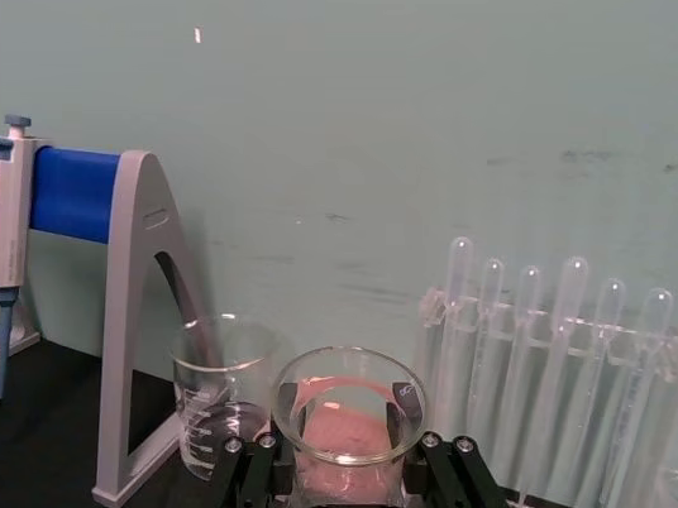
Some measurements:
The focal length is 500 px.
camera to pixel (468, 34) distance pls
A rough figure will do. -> 33 centimeters.
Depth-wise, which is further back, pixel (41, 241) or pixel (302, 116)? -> Pixel (41, 241).
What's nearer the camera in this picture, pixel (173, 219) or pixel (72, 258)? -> Pixel (173, 219).
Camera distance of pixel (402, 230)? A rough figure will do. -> 40 centimeters.
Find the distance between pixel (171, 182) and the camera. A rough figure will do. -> 47 centimeters.
